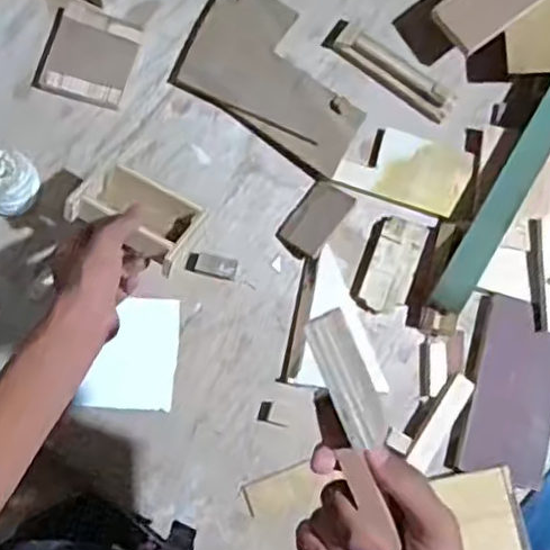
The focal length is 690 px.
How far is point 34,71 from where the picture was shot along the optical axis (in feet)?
2.51

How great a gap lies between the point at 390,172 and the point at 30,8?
1.480ft

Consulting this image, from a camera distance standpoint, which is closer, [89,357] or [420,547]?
[420,547]

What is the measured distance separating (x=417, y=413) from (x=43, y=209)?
46.4 centimetres

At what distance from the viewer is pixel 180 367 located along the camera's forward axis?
740 millimetres

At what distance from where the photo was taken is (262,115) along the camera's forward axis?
2.548 feet

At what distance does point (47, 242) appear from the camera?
753 millimetres

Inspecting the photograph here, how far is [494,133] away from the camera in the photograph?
78.2 cm

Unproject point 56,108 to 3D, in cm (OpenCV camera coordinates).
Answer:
(-24.7, -18.8, 76.2)

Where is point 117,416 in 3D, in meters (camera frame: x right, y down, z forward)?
(-0.166, 0.149, 0.727)

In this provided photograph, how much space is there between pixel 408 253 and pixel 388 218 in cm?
4.5

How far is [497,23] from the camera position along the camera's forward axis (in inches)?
30.14

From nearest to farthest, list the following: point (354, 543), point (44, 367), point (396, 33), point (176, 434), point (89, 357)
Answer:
point (354, 543), point (44, 367), point (89, 357), point (176, 434), point (396, 33)

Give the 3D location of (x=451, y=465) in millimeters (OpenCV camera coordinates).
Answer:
(186, 200, 747)

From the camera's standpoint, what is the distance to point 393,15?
0.82 m

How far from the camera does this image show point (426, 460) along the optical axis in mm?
743

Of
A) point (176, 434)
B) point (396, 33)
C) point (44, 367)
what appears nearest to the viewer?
point (44, 367)

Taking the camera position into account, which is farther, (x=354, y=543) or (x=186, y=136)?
(x=186, y=136)

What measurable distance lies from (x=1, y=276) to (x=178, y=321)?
0.20 meters

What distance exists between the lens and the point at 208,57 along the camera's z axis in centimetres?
77.9

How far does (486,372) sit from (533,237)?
15.8 cm

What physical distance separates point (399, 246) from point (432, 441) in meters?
0.21
